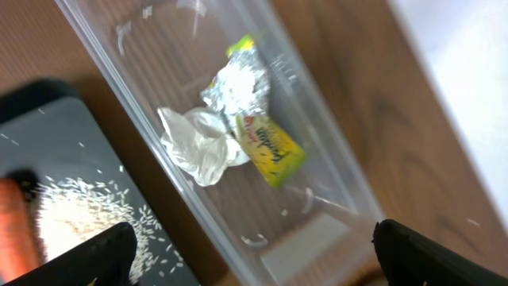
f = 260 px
To be in line with the carrot at pixel <18, 250>, the fingertips should slide 206 millimetres left.
Pointing the TCP at the carrot at pixel <18, 250> means moving it in the image down.
Measured along the approach axis, the fingertips are short of the carrot at pixel <18, 250> by 88 millimetres.
